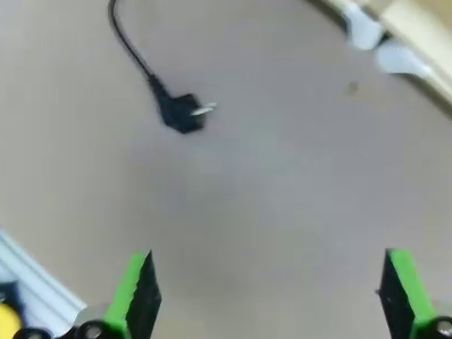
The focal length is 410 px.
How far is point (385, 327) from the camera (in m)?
0.413
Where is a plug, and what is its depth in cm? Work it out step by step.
Location: (182, 113)
Opposite edges: (166, 124), (180, 95)
Apparent span = √((180 - 166)² + (124 - 95)²) = 32 px
Actual span ≈ 3.1 cm
Depth = focal length · actual span / apparent span = 410 · 3.1 / 32 = 39.7 cm
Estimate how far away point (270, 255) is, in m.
0.408
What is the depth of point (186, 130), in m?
0.391
